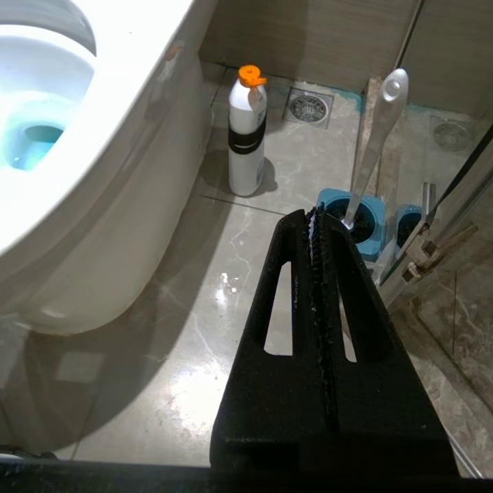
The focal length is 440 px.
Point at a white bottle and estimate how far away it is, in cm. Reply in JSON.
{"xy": [246, 93], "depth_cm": 63.0}
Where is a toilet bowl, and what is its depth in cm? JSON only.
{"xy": [18, 117], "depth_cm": 60.5}
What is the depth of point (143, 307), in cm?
73.1
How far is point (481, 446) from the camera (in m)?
0.61
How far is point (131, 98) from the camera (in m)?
0.42
